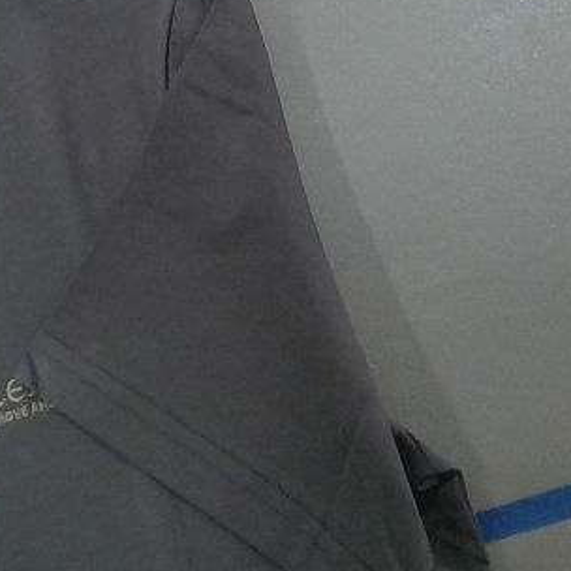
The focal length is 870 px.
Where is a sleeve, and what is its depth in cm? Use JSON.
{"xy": [198, 346], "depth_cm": 33.1}
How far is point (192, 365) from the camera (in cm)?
33.0
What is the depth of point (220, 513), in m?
0.312
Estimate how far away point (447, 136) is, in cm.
32.4
